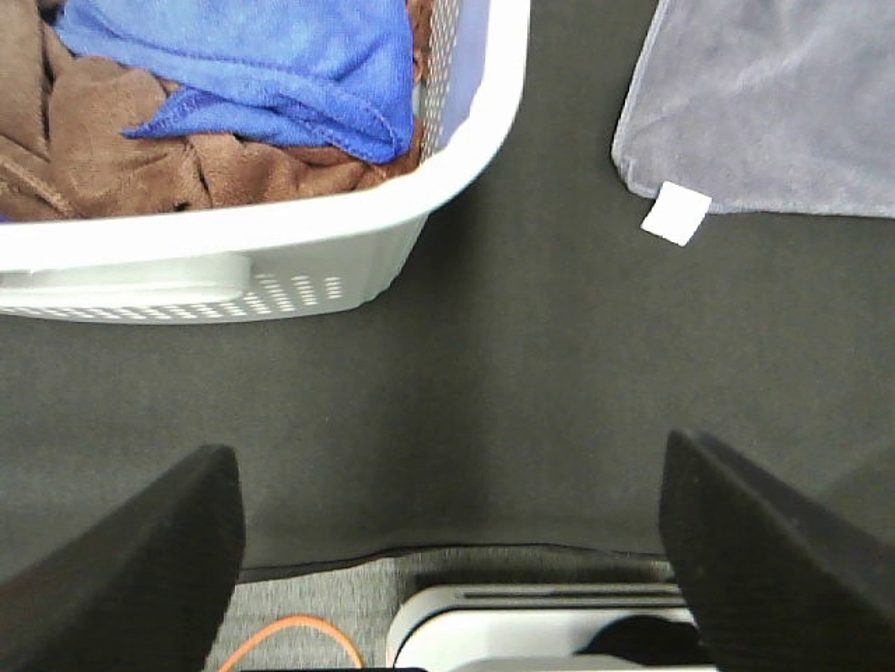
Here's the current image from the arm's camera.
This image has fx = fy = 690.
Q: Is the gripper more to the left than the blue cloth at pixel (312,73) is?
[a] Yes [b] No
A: [b] No
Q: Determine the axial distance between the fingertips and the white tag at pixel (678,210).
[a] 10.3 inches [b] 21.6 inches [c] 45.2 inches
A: [a] 10.3 inches
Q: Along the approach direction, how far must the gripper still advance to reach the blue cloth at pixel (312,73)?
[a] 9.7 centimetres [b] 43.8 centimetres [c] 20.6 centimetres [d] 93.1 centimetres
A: [c] 20.6 centimetres
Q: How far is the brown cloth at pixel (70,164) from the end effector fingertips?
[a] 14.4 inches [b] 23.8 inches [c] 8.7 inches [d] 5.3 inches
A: [c] 8.7 inches
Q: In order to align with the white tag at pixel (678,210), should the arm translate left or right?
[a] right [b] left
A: [a] right
